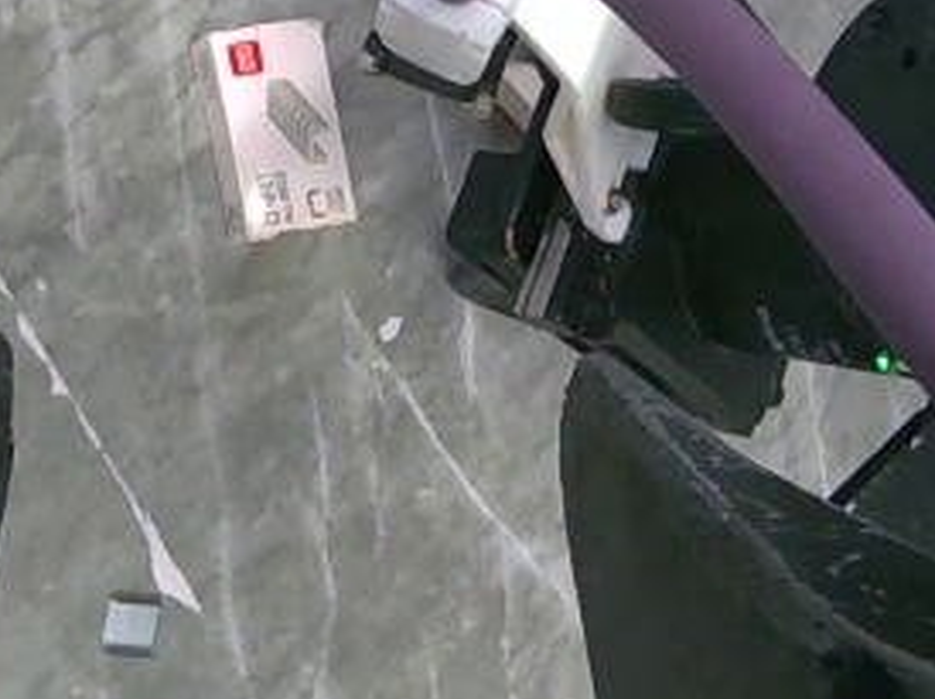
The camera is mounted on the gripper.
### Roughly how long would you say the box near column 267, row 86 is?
5.1 centimeters

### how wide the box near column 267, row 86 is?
3.2 centimeters

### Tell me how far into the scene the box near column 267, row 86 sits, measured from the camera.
33.5 centimeters

